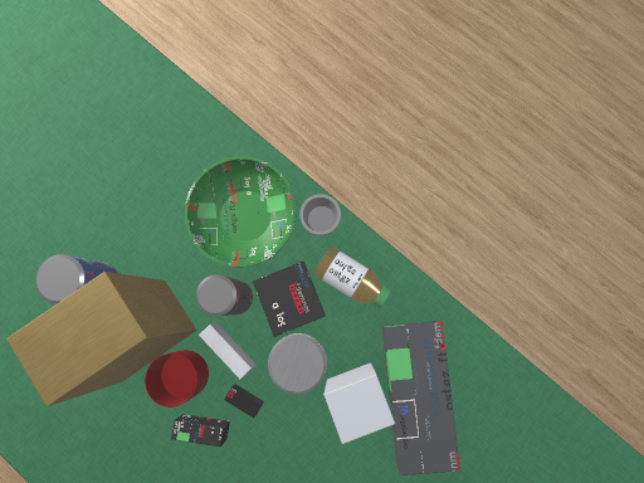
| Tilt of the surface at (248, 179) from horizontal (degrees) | 31 |
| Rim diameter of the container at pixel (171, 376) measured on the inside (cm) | 7.1 |
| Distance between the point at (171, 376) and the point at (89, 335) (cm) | 22.1 |
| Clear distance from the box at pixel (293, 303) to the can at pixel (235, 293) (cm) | 0.8 |
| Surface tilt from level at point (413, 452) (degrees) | 0 |
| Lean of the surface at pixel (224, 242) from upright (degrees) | 62 |
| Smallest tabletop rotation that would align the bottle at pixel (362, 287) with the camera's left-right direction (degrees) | 32 |
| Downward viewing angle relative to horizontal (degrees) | 83 |
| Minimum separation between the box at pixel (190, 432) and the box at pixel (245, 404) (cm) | 2.8 |
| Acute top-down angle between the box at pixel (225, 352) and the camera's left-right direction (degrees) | 45 |
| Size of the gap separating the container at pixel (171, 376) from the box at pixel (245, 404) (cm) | 3.7 |
